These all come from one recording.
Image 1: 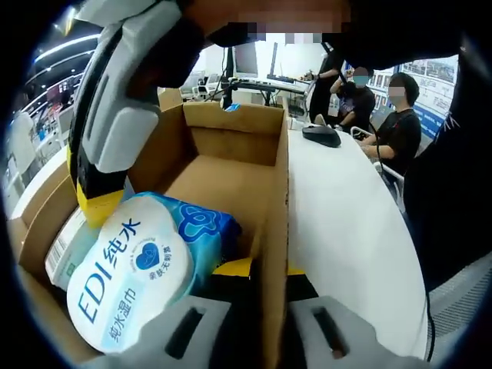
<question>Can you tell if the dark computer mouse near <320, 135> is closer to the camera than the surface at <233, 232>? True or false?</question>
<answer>False</answer>
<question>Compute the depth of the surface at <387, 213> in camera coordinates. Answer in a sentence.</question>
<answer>The range from the camera to the surface at <387, 213> is 18.6cm.</answer>
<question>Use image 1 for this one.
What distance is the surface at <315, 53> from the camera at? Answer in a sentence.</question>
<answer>The distance from the camera to the surface at <315, 53> comes out to 206.9cm.</answer>
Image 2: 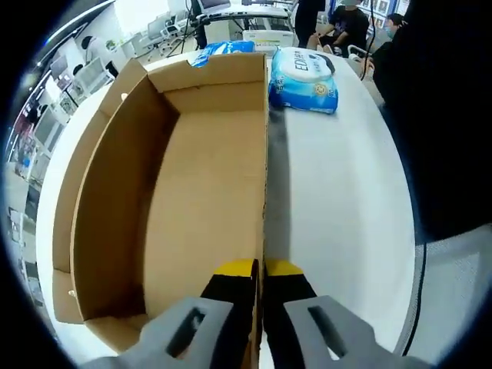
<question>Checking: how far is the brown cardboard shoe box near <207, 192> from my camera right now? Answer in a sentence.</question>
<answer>Relative to the camera, the brown cardboard shoe box near <207, 192> sits at a depth of 16.7cm.</answer>
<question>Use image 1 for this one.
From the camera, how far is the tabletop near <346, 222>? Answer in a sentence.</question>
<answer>Measured from the camera, the tabletop near <346, 222> is 17.2cm away.</answer>
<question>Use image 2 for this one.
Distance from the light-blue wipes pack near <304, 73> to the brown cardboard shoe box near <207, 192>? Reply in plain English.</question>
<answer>Straight-line distance, the brown cardboard shoe box near <207, 192> to the light-blue wipes pack near <304, 73>: 19.1cm.</answer>
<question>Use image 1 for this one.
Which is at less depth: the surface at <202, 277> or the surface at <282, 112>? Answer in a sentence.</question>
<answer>Of the surface at <202, 277> and the surface at <282, 112>, the lower depth value goes to the surface at <202, 277>.</answer>
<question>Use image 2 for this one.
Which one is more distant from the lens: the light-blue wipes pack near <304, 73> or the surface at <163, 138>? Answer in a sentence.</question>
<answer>Comparing the light-blue wipes pack near <304, 73> with the surface at <163, 138>, the object at greater depth is the surface at <163, 138>.</answer>
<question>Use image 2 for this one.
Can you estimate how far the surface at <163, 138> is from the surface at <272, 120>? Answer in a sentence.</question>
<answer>Measured point to point, the surface at <272, 120> and the surface at <163, 138> are 15.5cm apart.</answer>
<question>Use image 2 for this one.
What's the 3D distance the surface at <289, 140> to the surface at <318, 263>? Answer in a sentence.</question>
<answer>A string stretched from the surface at <289, 140> to the surface at <318, 263> would measure 14.6cm.</answer>
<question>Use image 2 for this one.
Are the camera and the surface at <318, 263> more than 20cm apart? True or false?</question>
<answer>False</answer>
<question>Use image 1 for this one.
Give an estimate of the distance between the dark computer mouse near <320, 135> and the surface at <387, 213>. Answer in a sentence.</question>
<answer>The direct distance between the dark computer mouse near <320, 135> and the surface at <387, 213> works out to 22.7cm.</answer>
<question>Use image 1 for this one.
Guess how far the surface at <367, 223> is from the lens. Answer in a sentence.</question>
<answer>The distance from the camera to the surface at <367, 223> is 17.1cm.</answer>
